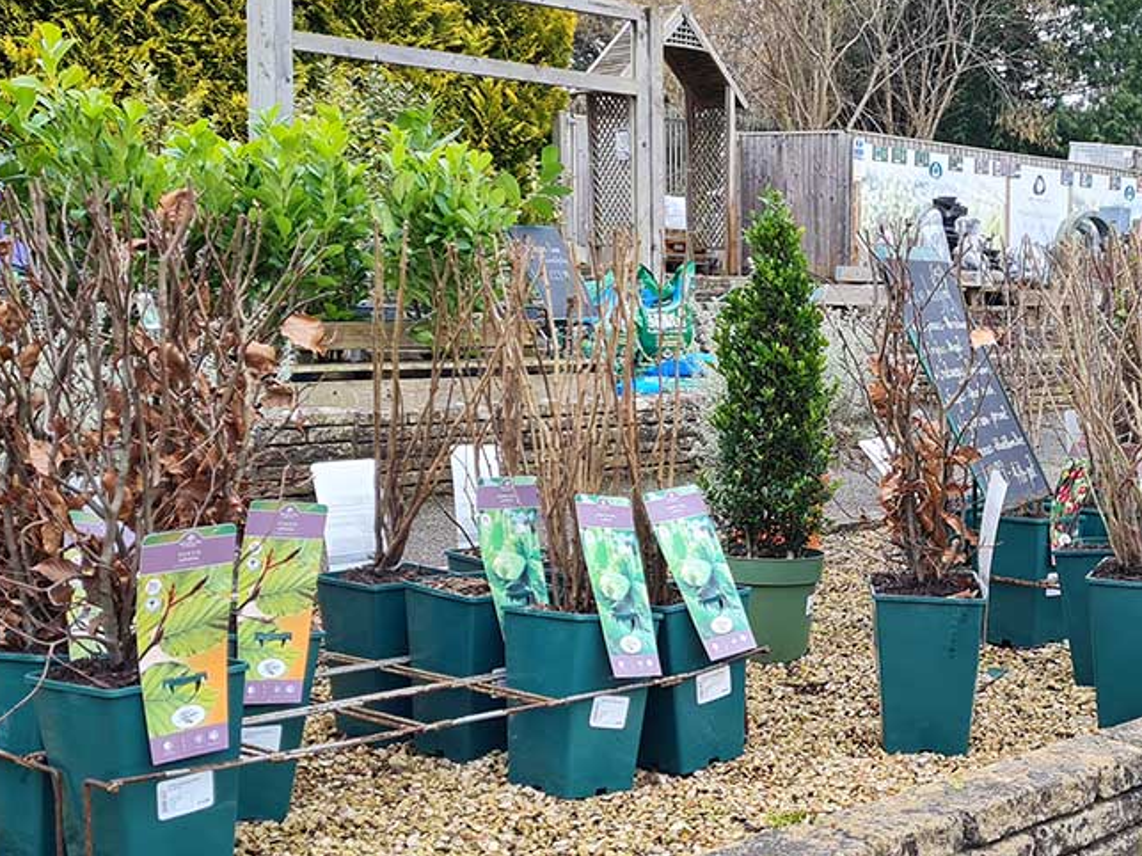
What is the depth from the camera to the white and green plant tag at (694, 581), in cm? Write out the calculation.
Edge pixels: (669, 487), (730, 658)
Real size across the view ≈ 39.2 cm
Apparent size = √((730 - 669)² + (658 - 487)²) = 182 px
Focal length ≈ 1530 px
Depth = focal length × real size / apparent size = 1530 × 39.2 / 182 = 329.5 cm
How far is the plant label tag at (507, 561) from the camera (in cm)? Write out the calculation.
Edge pixels: (487, 478), (501, 629)
Real size across the view ≈ 32.9 cm
Apparent size = √((501 - 487)² + (629 - 478)²) = 152 px
Depth = focal length × real size / apparent size = 1530 × 32.9 / 152 = 331.2 cm
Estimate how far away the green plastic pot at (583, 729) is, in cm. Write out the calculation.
Edge pixels: (572, 612), (572, 798)
Real size across the view ≈ 37.7 cm
Apparent size = 798 - 612 = 186 px
Depth = focal length × real size / apparent size = 1530 × 37.7 / 186 = 310.1 cm
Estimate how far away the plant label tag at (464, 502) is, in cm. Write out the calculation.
Edge pixels: (469, 443), (476, 546)
Real size across the view ≈ 25.7 cm
Apparent size = √((476 - 469)² + (546 - 443)²) = 103 px
Depth = focal length × real size / apparent size = 1530 × 25.7 / 103 = 381.8 cm
